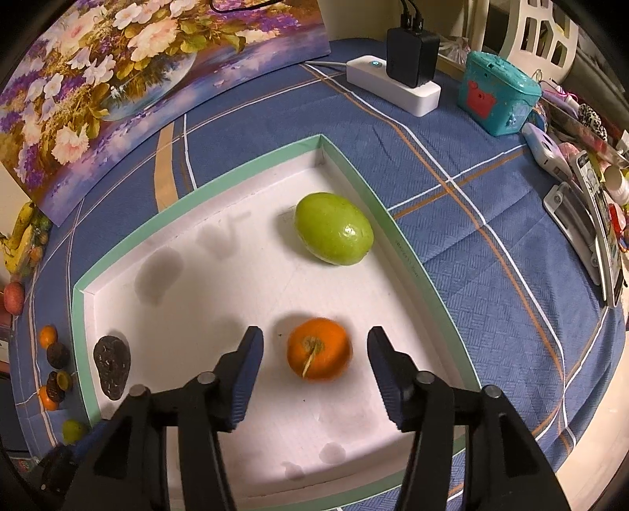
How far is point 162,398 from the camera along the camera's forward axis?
66 mm

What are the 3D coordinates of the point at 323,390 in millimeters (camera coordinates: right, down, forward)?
(6, 73, 134)

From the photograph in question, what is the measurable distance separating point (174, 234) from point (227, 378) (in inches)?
6.29

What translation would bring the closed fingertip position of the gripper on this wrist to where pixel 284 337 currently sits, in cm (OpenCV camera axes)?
(-2.0, 0.6, 1.9)

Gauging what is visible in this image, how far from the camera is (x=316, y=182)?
18.5 cm

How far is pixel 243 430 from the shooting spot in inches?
5.13

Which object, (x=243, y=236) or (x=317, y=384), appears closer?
(x=317, y=384)

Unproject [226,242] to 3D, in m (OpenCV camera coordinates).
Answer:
(-0.067, -0.021, 0.178)

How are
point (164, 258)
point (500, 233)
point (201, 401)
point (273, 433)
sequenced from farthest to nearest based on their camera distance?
1. point (164, 258)
2. point (500, 233)
3. point (273, 433)
4. point (201, 401)

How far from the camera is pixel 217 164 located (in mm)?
206

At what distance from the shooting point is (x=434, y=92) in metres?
0.183

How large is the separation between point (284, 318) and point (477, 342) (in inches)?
5.15

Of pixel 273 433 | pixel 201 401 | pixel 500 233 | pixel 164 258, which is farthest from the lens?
pixel 164 258

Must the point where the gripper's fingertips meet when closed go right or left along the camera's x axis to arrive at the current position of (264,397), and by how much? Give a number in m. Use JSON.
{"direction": "left", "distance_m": 0.032}

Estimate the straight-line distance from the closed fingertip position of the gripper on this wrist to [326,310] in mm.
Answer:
25

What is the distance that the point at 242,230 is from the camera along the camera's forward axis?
7.05 inches

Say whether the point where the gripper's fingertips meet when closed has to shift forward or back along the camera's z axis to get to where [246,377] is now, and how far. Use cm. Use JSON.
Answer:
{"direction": "back", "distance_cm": 4.5}

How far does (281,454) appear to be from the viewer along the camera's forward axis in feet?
0.401

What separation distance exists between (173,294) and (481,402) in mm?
205

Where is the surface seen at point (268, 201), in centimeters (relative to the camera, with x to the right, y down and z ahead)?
(-3.6, -5.4, 18.5)

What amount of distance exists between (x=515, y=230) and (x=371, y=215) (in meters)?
0.131

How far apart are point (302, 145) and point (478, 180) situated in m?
0.156

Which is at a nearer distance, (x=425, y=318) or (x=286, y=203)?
(x=425, y=318)

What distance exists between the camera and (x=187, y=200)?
167 mm

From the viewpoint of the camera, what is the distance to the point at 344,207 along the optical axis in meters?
0.133

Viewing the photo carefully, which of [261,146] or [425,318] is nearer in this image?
[425,318]

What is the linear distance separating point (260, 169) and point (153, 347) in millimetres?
167
